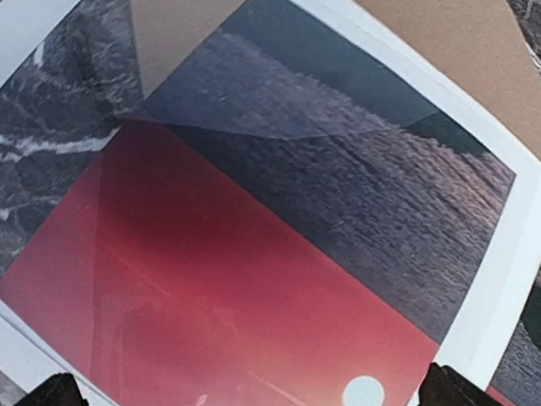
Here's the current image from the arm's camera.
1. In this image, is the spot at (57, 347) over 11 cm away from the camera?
yes
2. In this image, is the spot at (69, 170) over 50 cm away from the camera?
no
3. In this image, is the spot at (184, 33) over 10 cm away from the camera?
yes
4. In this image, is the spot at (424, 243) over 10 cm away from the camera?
yes
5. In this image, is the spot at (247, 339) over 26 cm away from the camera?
no
